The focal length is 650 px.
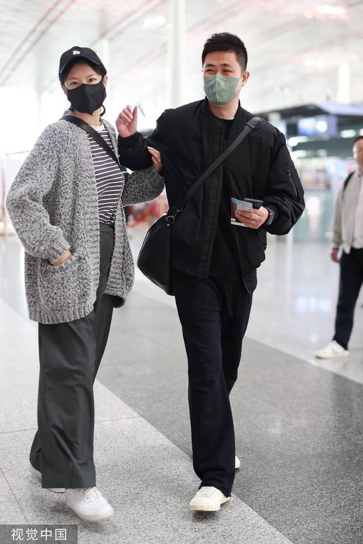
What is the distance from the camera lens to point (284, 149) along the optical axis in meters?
2.64

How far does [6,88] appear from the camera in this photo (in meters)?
27.8

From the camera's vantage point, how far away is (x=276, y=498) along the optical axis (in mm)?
2734

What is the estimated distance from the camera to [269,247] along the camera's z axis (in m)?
16.2

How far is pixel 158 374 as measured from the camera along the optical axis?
456 centimetres

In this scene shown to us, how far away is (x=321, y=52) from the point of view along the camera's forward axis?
2009cm

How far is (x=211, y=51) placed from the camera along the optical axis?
102 inches

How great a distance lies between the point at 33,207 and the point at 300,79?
80.5ft

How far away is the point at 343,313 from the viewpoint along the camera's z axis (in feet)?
17.4

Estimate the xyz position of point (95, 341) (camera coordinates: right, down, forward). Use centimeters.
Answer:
(-33, 26, 246)

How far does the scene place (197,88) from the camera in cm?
2662

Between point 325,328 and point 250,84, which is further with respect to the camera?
point 250,84

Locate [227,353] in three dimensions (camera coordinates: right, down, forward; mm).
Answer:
(198, 352, 2809)

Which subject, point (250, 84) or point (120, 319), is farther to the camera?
point (250, 84)

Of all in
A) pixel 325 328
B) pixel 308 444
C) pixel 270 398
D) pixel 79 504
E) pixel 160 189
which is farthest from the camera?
pixel 325 328

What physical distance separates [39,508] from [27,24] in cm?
1670

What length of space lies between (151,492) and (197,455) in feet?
0.87

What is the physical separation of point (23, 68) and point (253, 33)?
30.5ft

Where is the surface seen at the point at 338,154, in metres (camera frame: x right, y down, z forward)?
(4.58, -3.43, 19.05)

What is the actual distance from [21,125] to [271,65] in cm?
987

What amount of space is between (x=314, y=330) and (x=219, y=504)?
4.01 metres

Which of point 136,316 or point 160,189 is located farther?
point 136,316

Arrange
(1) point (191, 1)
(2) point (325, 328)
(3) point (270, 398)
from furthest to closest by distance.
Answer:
(1) point (191, 1)
(2) point (325, 328)
(3) point (270, 398)
